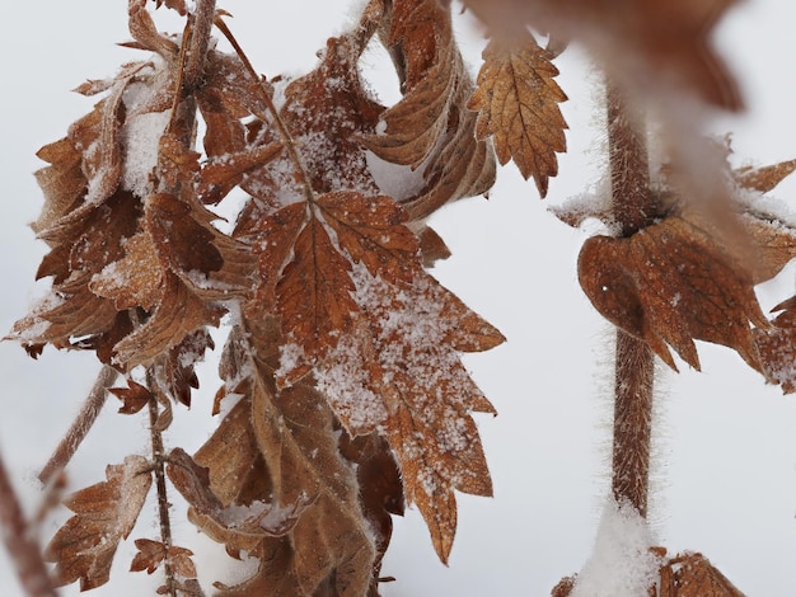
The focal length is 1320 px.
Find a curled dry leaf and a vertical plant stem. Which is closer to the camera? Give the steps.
Curled dry leaf: pixel (674, 290), depth ≈ 23.1 cm
Vertical plant stem: pixel (626, 344), depth ≈ 25.7 cm
Depths: 23.1 < 25.7
Answer: curled dry leaf
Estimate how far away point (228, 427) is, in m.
0.27
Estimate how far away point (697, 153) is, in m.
0.12
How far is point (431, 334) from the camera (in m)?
0.23
